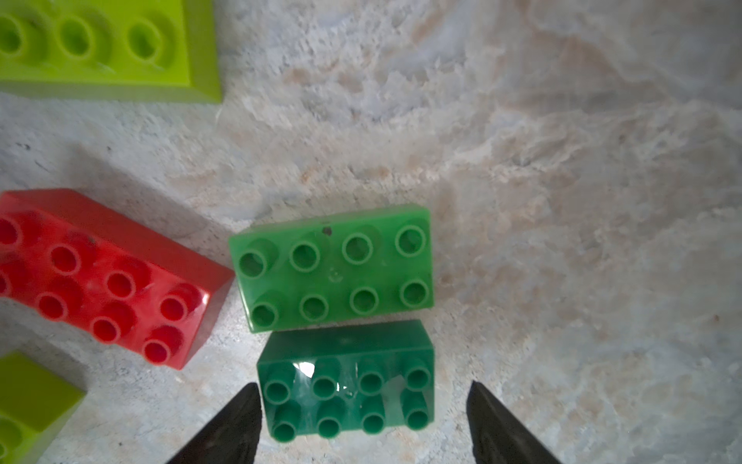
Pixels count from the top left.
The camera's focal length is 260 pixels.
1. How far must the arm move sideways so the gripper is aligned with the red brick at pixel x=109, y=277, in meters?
left by 0.079
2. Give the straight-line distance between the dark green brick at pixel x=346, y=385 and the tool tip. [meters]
0.007
